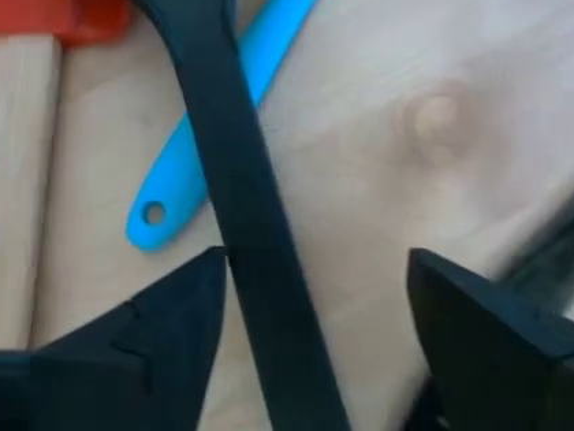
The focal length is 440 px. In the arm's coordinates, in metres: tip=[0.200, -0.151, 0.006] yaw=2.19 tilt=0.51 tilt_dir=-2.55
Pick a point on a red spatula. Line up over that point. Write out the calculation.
Red spatula: at (18, 0)
Where the gripper would land: (309, 265)
Offset right in the picture ~ -0.089 m
Offset up in the picture ~ 0.082 m
Picture right, in the arm's axes = (cos(yaw), sin(yaw)) = (cos(2.19), sin(2.19)) = (-0.580, 0.814)
Picture up, in the arm's axes = (-sin(yaw), cos(yaw)) = (-0.814, -0.580)
Move = offset right * picture right + offset up * picture up = -0.089 * (-0.580, 0.814) + 0.082 * (-0.814, -0.580) = (-0.015, -0.120) m
Target = tip + move = (0.200, -0.151) + (-0.015, -0.120) = (0.185, -0.271) m
Length of the move = sqrt((-0.015)**2 + (-0.120)**2) = 0.121 m
Lined up before the move (within 0.02 m)? 0.121 >= 0.02, so no
